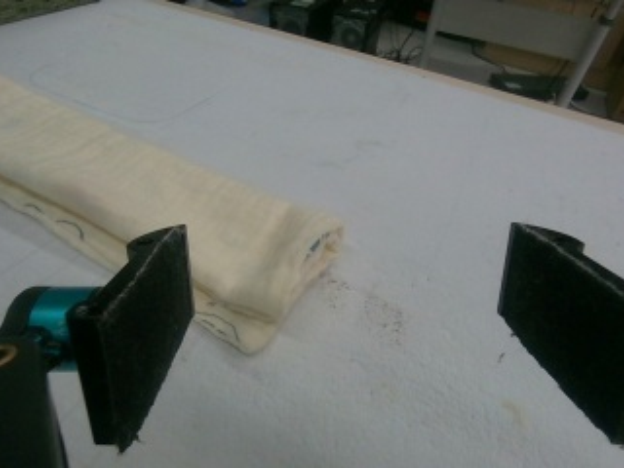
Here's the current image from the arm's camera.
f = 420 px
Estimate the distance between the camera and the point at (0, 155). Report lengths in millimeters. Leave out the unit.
227
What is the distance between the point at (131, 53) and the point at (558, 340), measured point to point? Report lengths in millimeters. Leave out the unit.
423
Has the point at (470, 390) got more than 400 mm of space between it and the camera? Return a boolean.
False
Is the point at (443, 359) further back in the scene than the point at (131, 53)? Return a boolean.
False
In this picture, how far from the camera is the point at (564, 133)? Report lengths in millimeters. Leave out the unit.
357
